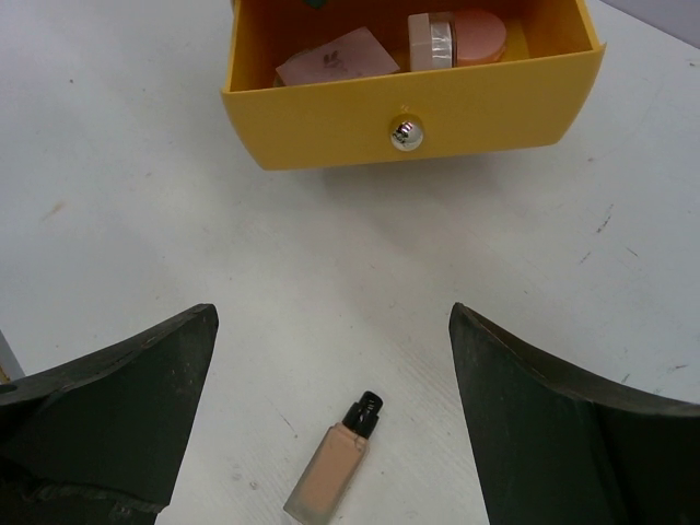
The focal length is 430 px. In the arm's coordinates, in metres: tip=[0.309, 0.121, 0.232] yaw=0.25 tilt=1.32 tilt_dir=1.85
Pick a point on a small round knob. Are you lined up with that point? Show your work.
Small round knob: pixel (407, 136)
Going straight down, the gripper lands at: (369, 397)
Error right in the image ≈ 0.034 m
Error up in the image ≈ 0.140 m
Image right, in the arm's axes = (cos(yaw), sin(yaw)) = (cos(0.25), sin(0.25)) = (0.969, 0.247)
Image up, in the arm's axes = (-sin(yaw), cos(yaw)) = (-0.247, 0.969)
Move = error right * image right + error up * image up = 0.034 * (0.969, 0.247) + 0.140 * (-0.247, 0.969) = (-0.002, 0.144) m
Target = tip + move = (0.309, 0.121) + (-0.002, 0.144) = (0.307, 0.265) m
Length of the move = sqrt((-0.002)^2 + 0.144^2) = 0.144 m
Lined up (within 0.02 m)? 0.144 >= 0.02, so no
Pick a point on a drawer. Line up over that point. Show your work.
Drawer: pixel (521, 101)
Going straight down, the gripper lands at: (369, 397)
Error right in the image ≈ 0.104 m
Error up in the image ≈ 0.155 m
Image right, in the arm's axes = (cos(yaw), sin(yaw)) = (cos(0.25), sin(0.25)) = (0.969, 0.247)
Image up, in the arm's axes = (-sin(yaw), cos(yaw)) = (-0.247, 0.969)
Move = error right * image right + error up * image up = 0.104 * (0.969, 0.247) + 0.155 * (-0.247, 0.969) = (0.062, 0.176) m
Target = tip + move = (0.309, 0.121) + (0.062, 0.176) = (0.371, 0.297) m
Length of the move = sqrt(0.062^2 + 0.176^2) = 0.187 m
Lined up before the move (within 0.02 m)? 0.187 >= 0.02, so no
